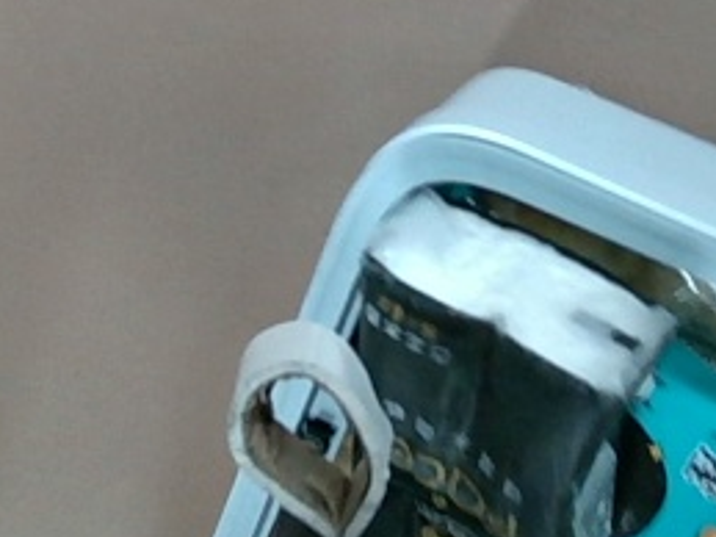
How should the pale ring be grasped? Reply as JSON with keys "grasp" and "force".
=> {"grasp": "pinch the ring's wall, one finger inside and one outside", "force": "gentle"}
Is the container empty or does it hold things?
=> The container holds several items, including packaging.
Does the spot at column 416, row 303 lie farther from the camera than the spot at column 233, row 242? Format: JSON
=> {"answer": false}
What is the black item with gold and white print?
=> It looks like a printed packet or wrapper with a white part at its top.
